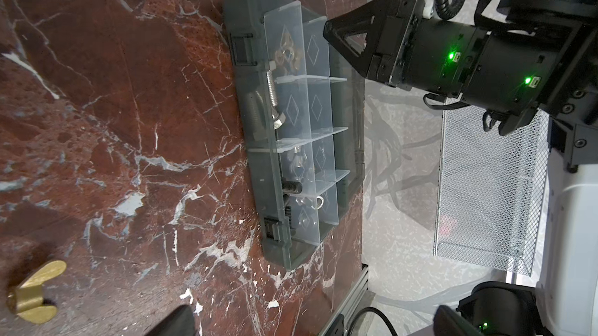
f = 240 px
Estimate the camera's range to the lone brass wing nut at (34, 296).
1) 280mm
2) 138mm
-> 2) 138mm
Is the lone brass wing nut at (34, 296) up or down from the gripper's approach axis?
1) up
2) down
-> 2) down
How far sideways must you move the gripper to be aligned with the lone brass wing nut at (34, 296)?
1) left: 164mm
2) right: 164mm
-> 1) left: 164mm
